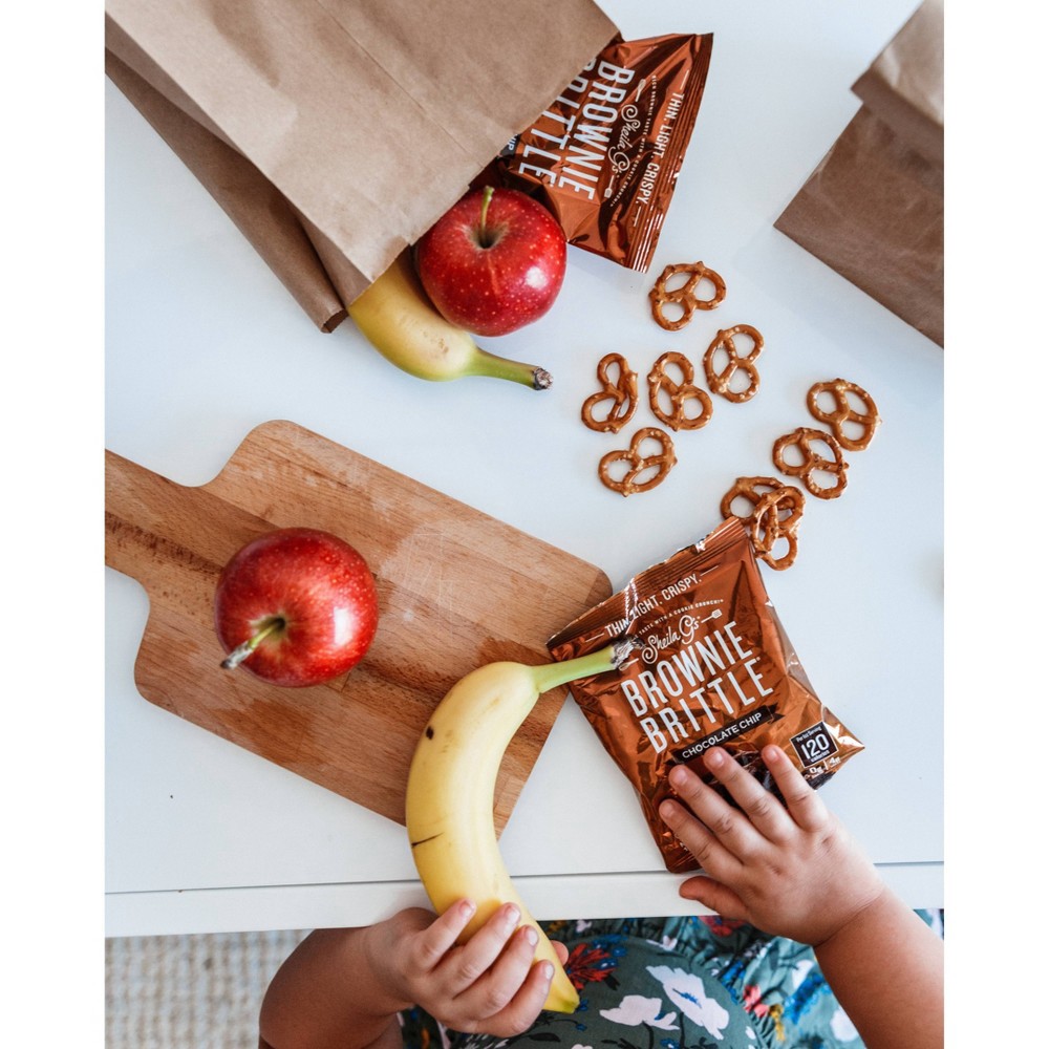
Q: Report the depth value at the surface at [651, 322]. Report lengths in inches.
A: 25.0 in.
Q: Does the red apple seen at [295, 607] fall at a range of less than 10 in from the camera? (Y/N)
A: N.
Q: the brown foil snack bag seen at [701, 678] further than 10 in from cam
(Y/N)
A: Y.
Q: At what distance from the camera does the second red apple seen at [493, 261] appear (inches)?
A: 23.1 in.
